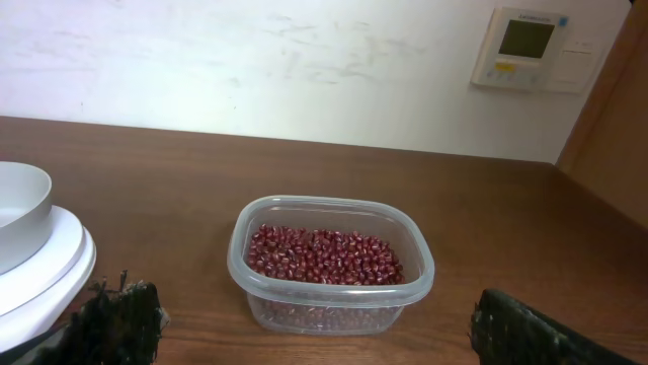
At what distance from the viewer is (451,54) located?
0.564 m

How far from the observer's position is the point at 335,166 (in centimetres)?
54.7

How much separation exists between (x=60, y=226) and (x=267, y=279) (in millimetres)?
213

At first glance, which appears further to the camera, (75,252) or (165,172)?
(165,172)

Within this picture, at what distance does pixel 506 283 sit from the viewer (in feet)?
1.161

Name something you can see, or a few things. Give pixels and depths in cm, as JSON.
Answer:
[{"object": "small panel", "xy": [525, 46], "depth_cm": 55.7}, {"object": "tub", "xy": [329, 308], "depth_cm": 24.5}]

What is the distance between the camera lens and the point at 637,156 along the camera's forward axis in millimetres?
526

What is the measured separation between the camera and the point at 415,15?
53.1 cm

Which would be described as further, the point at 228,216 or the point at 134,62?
the point at 134,62

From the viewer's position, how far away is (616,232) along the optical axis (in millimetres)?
475

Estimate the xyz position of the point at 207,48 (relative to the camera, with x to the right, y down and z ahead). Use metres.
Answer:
(-0.187, -0.218, 0.535)

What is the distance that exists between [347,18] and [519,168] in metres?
0.433

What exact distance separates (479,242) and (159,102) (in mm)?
552

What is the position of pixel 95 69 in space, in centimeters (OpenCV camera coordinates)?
(-37.4, -18.6, 54.0)

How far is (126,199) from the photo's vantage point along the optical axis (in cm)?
40.6

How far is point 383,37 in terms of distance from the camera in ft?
1.782

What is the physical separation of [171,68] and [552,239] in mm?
631

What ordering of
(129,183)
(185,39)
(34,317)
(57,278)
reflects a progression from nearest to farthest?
(34,317) → (57,278) → (129,183) → (185,39)
